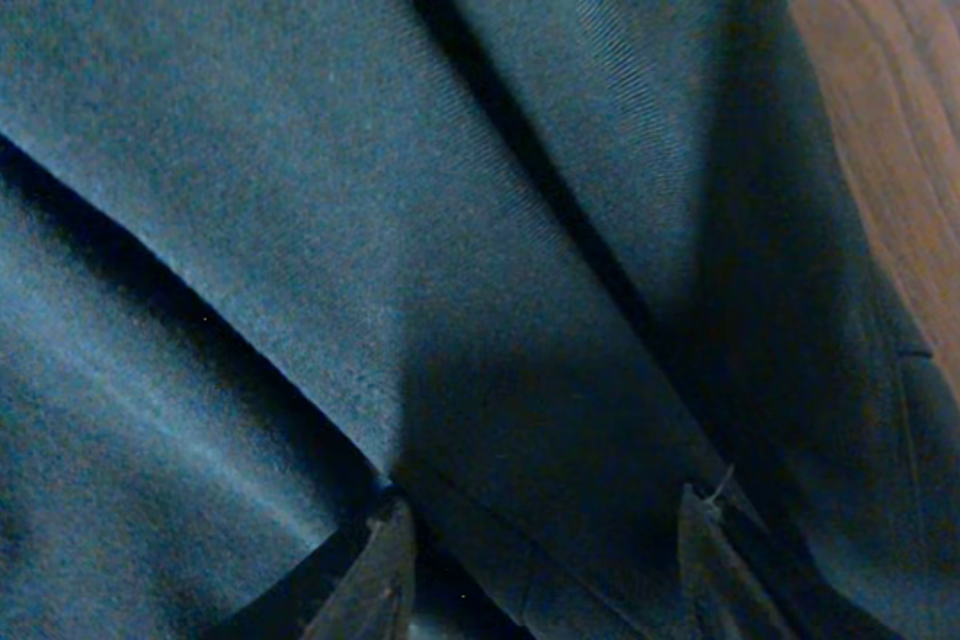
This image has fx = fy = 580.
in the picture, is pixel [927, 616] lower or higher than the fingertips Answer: Lower.
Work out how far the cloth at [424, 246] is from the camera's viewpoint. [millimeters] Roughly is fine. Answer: 82 mm.
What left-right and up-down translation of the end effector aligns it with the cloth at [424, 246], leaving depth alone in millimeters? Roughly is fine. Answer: Left 17 mm, up 46 mm.
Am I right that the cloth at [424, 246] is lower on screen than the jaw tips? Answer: No.
